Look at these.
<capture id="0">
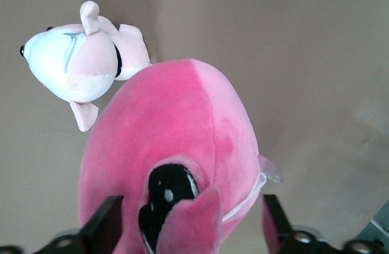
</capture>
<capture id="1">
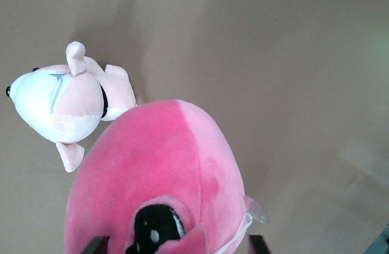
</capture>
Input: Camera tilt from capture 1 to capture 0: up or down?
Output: down
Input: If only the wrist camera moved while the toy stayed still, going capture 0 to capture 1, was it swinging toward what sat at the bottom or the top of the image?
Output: the top
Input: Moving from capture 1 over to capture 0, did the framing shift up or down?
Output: down
